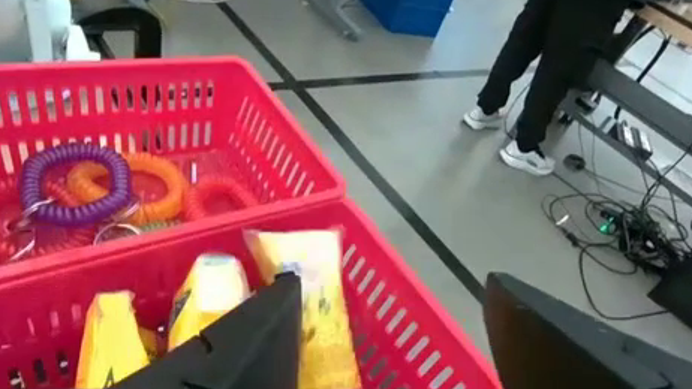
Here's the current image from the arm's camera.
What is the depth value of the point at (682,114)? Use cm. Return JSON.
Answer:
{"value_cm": 207}
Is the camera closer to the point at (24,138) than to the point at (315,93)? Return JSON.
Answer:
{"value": true}
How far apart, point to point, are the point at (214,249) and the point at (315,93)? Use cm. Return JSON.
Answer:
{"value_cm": 222}
